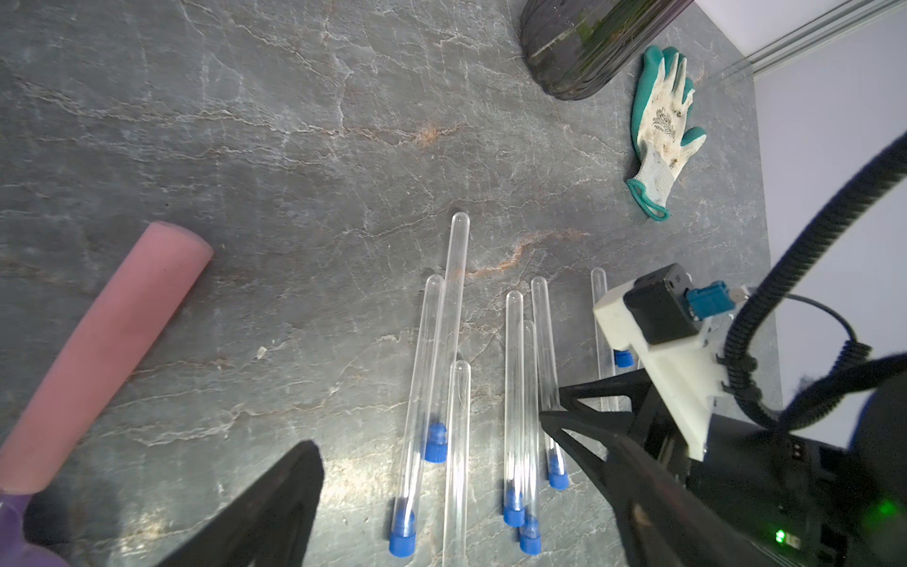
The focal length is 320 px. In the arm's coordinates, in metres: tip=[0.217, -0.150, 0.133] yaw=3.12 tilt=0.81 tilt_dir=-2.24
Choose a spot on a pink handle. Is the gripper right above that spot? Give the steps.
Pink handle: pixel (121, 325)
Where the gripper would land: (355, 395)
Gap right in the image ≈ -0.101 m
Gap up in the image ≈ 0.039 m
Image right, in the arm's axes = (cos(yaw), sin(yaw)) = (cos(3.12), sin(3.12)) = (-1.000, 0.022)
Image up, in the arm's axes = (-sin(yaw), cos(yaw)) = (-0.022, -1.000)
Move = gap right × image right + gap up × image up = -0.101 × (-1.000, 0.022) + 0.039 × (-0.022, -1.000) = (0.100, -0.041) m
Goal = tip + move = (0.217, -0.150) + (0.100, -0.041) = (0.317, -0.191) m
Distance to move = √(0.100² + (-0.041)²) = 0.108 m
Lined up (within 0.02 m)? 0.108 ≥ 0.02, so no
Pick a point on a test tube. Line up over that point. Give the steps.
Test tube: pixel (449, 325)
Where the gripper would land: (355, 395)
Gap right in the image ≈ 0.064 m
Gap up in the image ≈ 0.039 m
Image right, in the arm's axes = (cos(yaw), sin(yaw)) = (cos(3.12), sin(3.12)) = (-1.000, 0.022)
Image up, in the arm's axes = (-sin(yaw), cos(yaw)) = (-0.022, -1.000)
Move = gap right × image right + gap up × image up = 0.064 × (-1.000, 0.022) + 0.039 × (-0.022, -1.000) = (-0.065, -0.038) m
Goal = tip + move = (0.217, -0.150) + (-0.065, -0.038) = (0.152, -0.188) m
Distance to move = √((-0.065)² + (-0.038)²) = 0.075 m
Already lined up (within 0.02 m)? 0.075 ≥ 0.02, so no
